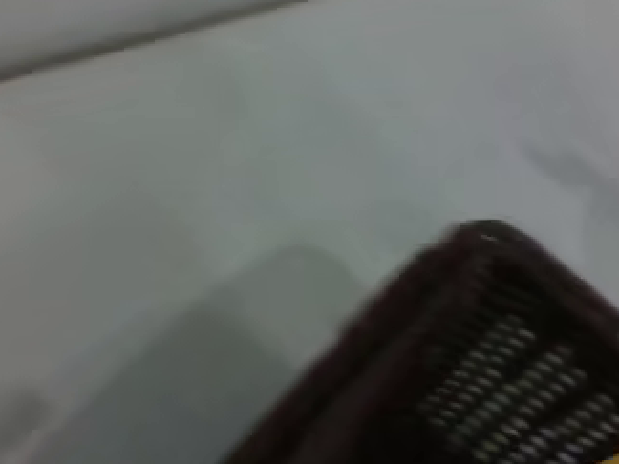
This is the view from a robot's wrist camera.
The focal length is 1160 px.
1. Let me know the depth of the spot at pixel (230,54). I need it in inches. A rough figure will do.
24 in
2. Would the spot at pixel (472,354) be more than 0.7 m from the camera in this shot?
No
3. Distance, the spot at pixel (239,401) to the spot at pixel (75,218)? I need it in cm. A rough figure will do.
11 cm
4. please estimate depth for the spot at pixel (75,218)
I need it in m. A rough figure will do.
0.51 m
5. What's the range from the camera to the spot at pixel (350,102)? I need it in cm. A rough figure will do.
62 cm
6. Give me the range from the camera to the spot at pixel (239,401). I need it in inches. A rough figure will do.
20 in
